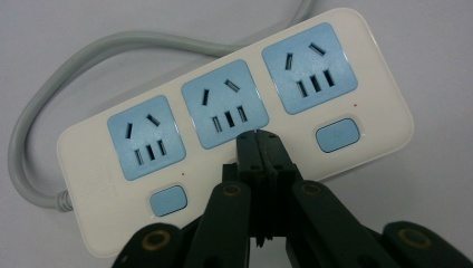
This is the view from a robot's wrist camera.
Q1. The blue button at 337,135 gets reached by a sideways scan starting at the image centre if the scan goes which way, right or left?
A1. Right.

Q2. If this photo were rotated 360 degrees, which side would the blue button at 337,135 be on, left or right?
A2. Right.

